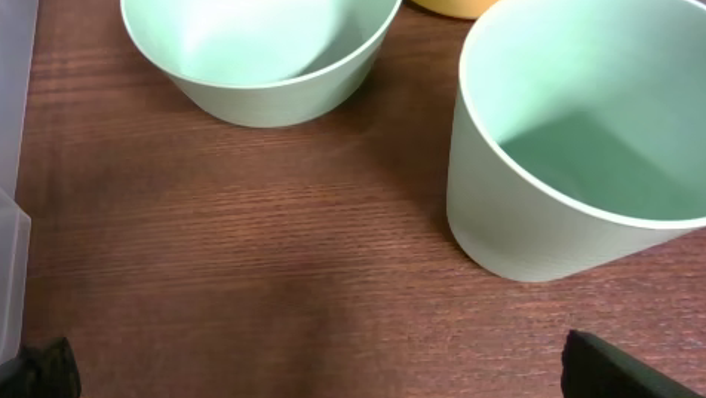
L/R of the green cup seen at column 619, row 144 w.r.t. gripper	right
Image vertical correction to aim the gripper at the green cup seen at column 619, row 144	up
